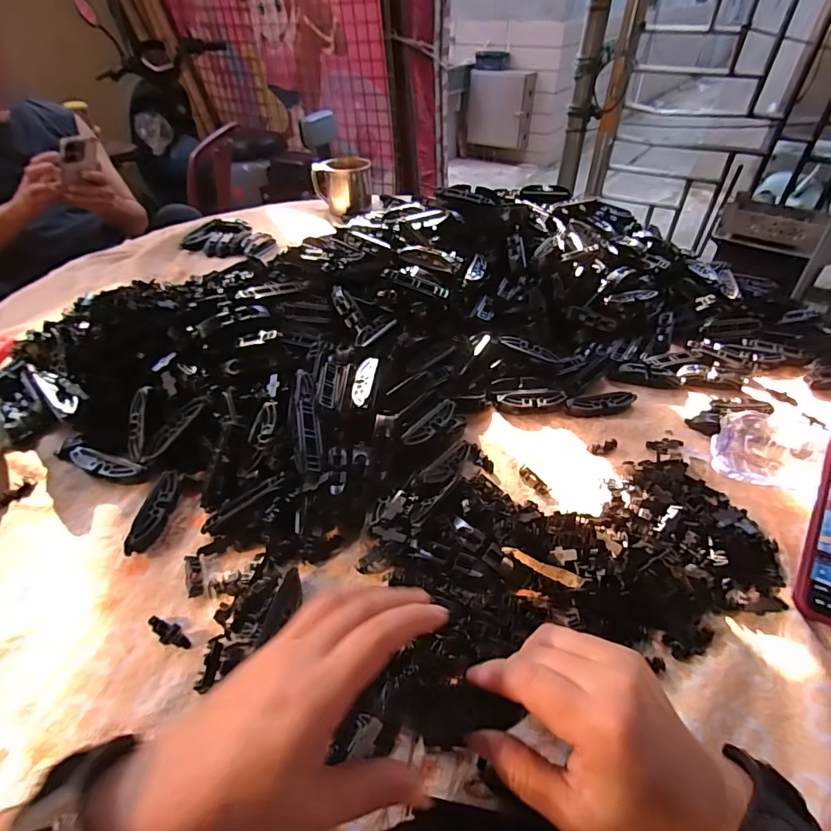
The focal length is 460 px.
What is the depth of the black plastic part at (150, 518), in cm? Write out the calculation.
Edge pixels: (176, 471), (131, 555)
Real size ~ 7.9 cm
Size in pixels = sqrt((176 - 131)**2 + (555 - 471)**2) = 95 px
Distance from the camera = focal length * real size / size in pixels = 460 * 7.9 / 95 = 38.3 cm
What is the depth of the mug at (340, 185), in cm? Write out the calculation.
Edge pixels: (342, 156), (342, 222)
Real size ~ 13.1 cm
Size in pixels = 222 - 156 = 66 px
Distance from the camera = focal length * real size / size in pixels = 460 * 13.1 / 66 = 91.3 cm
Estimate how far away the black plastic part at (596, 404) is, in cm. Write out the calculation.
Edge pixels: (564, 408), (635, 400)
Real size ~ 7.6 cm
Size in pixels = sqrt((635 - 564)**2 + (408 - 400)**2) = 71 px
Distance from the camera = focal length * real size / size in pixels = 460 * 7.6 / 71 = 49.2 cm
